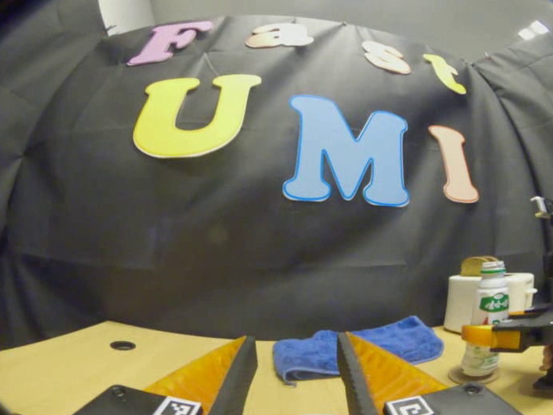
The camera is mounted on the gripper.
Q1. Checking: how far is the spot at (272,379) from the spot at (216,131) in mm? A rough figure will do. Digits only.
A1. 663

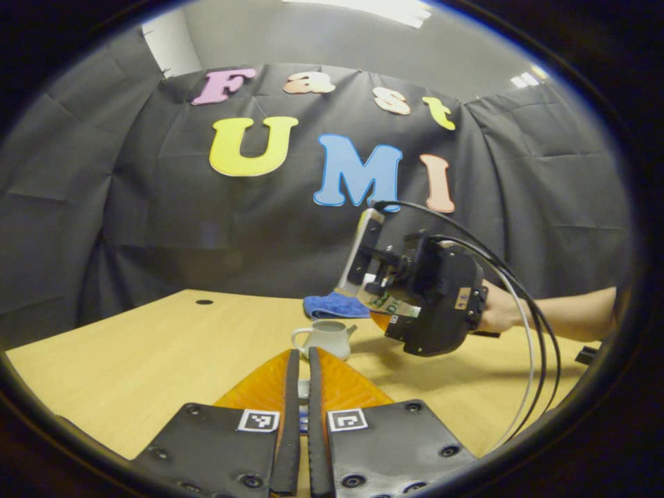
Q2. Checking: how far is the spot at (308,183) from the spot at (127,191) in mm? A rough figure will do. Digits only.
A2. 817

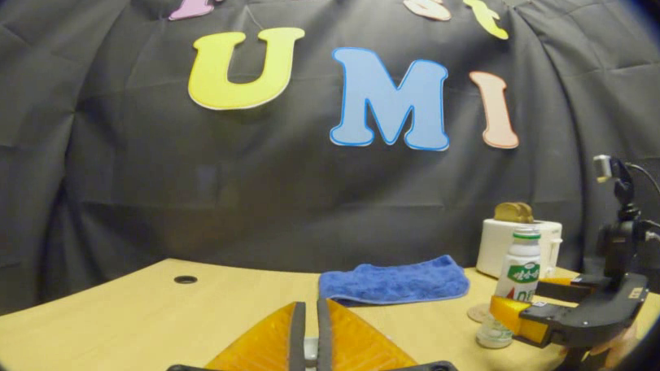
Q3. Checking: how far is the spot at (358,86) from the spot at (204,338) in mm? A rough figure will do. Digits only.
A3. 775

